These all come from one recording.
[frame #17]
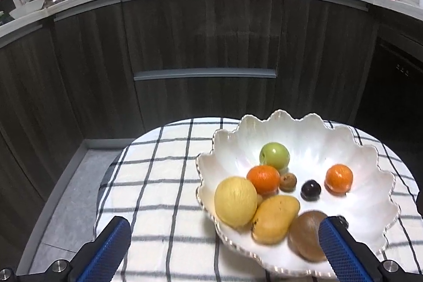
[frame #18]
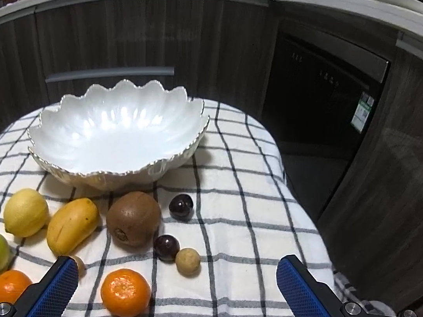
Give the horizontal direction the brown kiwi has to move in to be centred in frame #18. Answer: right
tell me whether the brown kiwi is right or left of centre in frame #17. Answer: right
